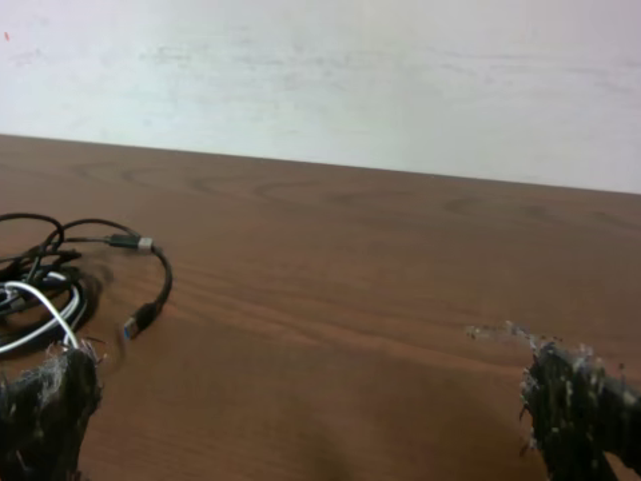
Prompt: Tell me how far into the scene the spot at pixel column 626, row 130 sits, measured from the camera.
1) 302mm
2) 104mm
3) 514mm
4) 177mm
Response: 3

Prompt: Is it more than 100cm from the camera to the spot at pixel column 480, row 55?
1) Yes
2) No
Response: 2

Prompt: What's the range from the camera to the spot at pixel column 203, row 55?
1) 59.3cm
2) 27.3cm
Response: 1

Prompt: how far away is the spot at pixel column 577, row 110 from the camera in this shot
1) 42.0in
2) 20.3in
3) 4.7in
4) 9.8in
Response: 2

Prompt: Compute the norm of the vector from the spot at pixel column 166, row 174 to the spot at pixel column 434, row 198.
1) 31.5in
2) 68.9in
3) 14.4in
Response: 3

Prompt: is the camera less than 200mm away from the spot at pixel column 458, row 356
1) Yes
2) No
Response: 2

